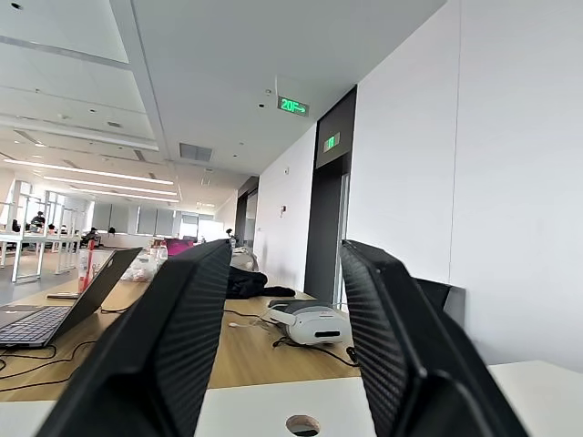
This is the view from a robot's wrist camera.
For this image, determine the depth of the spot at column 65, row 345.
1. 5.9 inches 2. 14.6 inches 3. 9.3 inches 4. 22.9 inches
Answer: 4. 22.9 inches
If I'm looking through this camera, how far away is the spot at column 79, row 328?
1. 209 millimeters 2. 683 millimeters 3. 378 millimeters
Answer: 2. 683 millimeters
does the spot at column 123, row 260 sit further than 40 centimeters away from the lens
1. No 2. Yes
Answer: 2. Yes
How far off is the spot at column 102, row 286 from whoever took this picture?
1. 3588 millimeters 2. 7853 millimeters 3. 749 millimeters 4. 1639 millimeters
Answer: 3. 749 millimeters
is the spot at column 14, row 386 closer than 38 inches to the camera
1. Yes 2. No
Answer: 1. Yes
